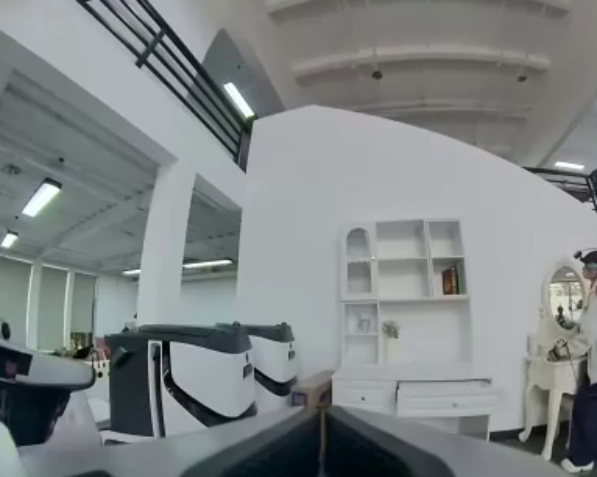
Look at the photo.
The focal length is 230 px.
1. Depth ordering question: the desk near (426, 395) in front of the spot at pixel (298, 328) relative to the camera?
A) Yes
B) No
A
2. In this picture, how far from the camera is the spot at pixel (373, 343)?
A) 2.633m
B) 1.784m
B
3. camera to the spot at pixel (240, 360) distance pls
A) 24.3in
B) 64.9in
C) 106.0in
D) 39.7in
D
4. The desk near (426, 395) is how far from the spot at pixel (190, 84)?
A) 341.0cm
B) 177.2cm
A
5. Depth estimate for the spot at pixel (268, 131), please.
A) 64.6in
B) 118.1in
B
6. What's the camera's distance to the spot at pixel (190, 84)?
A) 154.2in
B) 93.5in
B
